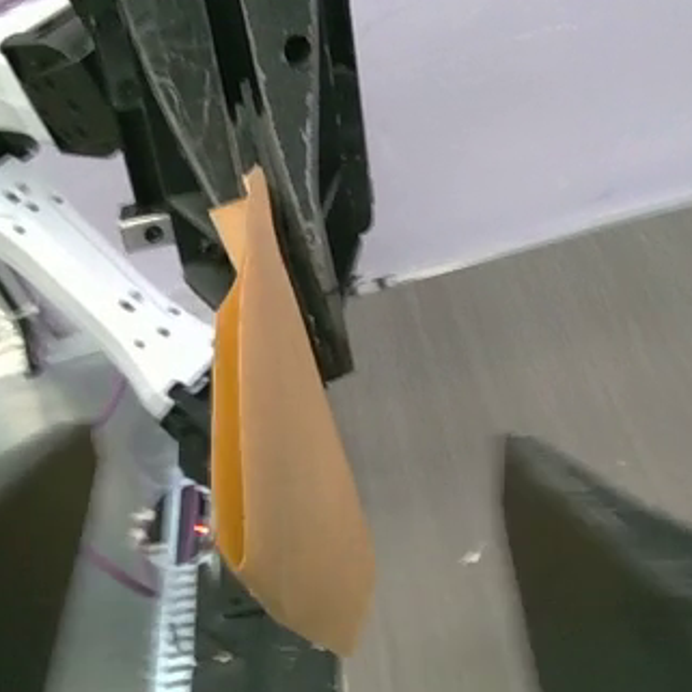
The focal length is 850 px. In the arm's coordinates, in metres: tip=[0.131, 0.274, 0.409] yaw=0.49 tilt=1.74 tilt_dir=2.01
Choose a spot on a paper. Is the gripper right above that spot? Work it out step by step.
Paper: at (266, 445)
Spot straight below the gripper: (293, 448)
Gap right in the image ~ -0.001 m
Gap up in the image ~ -0.010 m
Image right, in the arm's axes = (cos(yaw), sin(yaw)) = (cos(0.49), sin(0.49)) = (0.882, 0.471)
Image up, in the arm's axes = (-sin(yaw), cos(yaw)) = (-0.471, 0.882)
Move = gap right * image right + gap up * image up = -0.001 * (0.882, 0.471) + (-0.010) * (-0.471, 0.882) = (0.004, -0.009) m
Goal = tip + move = (0.131, 0.274) + (0.004, -0.009) = (0.135, 0.265) m
Distance to move = sqrt(0.004**2 + (-0.009)**2) = 0.010 m
Lined up (within 0.02 m)? 0.010 < 0.02, so yes
